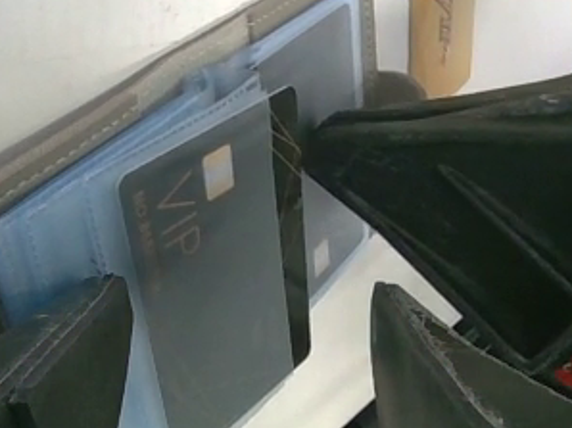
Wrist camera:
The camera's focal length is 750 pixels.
Need depth of the surface at (273, 419) from the camera. -> 0.259 meters.
How far into the scene is the surface at (56, 321), counting from the camera? -> 0.114 meters.
Say the depth of the surface at (215, 371). -> 0.189 meters.
ok so the surface at (325, 340) and the surface at (237, 356), which one is further away from the camera in this shot -> The surface at (325, 340).
camera to the surface at (194, 112) distance pls -> 0.163 meters.
If I drew a straight line from the surface at (215, 371) to the surface at (237, 356), how long would it be? -> 0.008 meters.
What's the distance from my viewpoint to the surface at (167, 388)? -> 0.175 meters.
